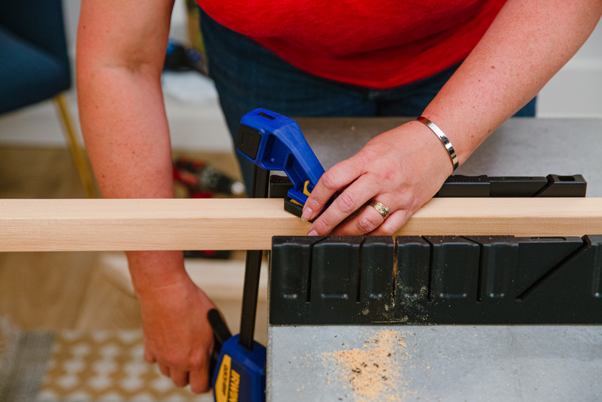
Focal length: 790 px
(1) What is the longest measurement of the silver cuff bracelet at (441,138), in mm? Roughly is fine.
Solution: Approximately 59 mm.
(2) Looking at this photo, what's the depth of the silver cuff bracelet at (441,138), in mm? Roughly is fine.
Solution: Approximately 732 mm.
